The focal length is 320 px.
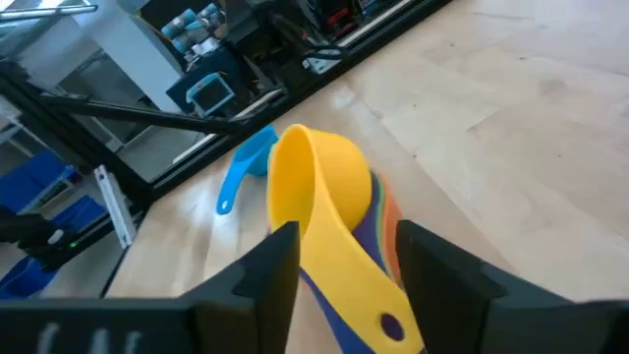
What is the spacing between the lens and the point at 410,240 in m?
0.091

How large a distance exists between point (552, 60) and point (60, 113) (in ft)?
2.114

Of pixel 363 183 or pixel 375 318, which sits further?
pixel 363 183

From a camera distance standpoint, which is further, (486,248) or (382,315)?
(486,248)

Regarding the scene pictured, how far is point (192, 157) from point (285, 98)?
224mm

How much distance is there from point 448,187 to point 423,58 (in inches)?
9.34

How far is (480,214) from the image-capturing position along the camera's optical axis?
0.641 ft

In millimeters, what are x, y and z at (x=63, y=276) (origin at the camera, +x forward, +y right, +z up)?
(2984, -2393, -926)

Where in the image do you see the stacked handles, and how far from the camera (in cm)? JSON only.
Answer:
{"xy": [346, 280], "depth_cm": 12.4}

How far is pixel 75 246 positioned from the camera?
622 millimetres

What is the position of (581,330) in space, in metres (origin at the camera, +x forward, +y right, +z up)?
(0.040, 0.033, -0.019)

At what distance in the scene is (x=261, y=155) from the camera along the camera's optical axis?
383 millimetres

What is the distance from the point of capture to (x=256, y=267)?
0.071m

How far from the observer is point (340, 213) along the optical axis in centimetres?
15.0

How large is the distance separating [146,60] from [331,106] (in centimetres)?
501.5

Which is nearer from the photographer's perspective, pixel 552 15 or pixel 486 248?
pixel 486 248

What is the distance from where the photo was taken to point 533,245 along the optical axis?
16.5cm

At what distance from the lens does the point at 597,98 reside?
8.22 inches
